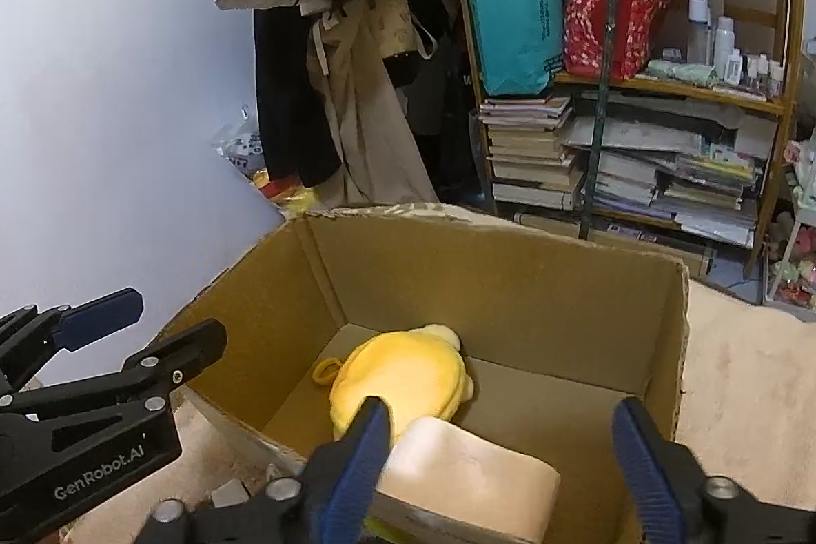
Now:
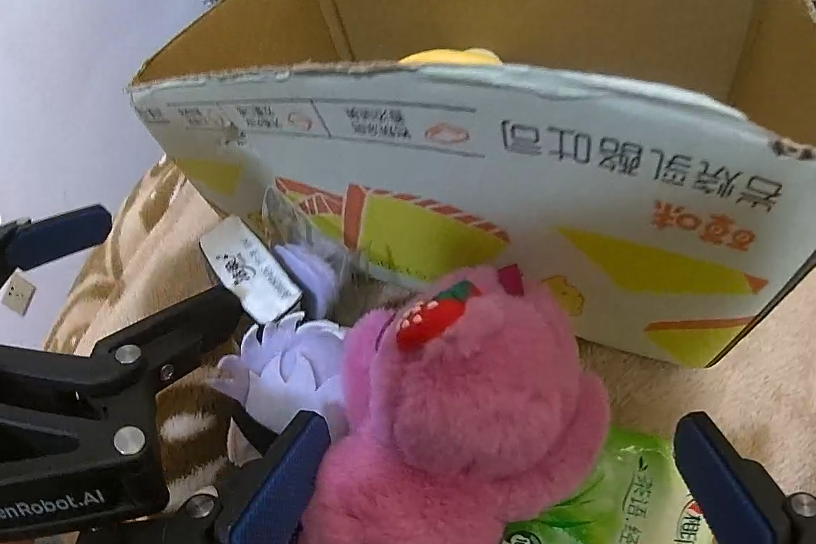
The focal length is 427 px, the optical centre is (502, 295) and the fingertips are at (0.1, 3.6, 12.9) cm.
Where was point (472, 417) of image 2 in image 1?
out of view
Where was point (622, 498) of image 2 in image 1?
out of view
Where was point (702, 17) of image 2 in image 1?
[617, 314]
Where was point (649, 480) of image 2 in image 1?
out of view
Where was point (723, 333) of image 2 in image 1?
out of view
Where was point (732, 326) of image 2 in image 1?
out of view
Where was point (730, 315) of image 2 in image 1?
out of view
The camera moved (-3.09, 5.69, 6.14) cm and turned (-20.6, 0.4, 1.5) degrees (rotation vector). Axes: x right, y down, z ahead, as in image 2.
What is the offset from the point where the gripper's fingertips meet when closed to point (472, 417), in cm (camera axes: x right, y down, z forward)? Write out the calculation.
Same point in image 1: out of view, so can't triangulate
Depth ≈ 8.3 cm
Right of the camera = (x − centre x) × depth ÷ focal length = (472 − 502) × 8.3 ÷ 427 = -0.6 cm
Down from the camera = (y − centre y) × depth ÷ focal length = (417 − 295) × 8.3 ÷ 427 = 2.4 cm
From the fingertips = (right, down, depth) − fingertips = (-0.6, 2.4, 8.3) − (0.1, 3.6, 12.9) = (-0.7, -1.2, -4.6) cm
Would closing now pinch that exact spot? no
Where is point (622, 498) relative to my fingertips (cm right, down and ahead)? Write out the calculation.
Same point in image 1: out of view, so can't triangulate
Depth ≈ 11.2 cm
Right of the camera ≈ 3.5 cm
Down from the camera ≈ 6.0 cm
From the fingertips = (right, down, depth) − fingertips = (3.5, 6.0, 11.2) − (0.1, 3.6, 12.9) = (3.4, 2.4, -1.7) cm
Would closing now pinch that exact spot? maybe
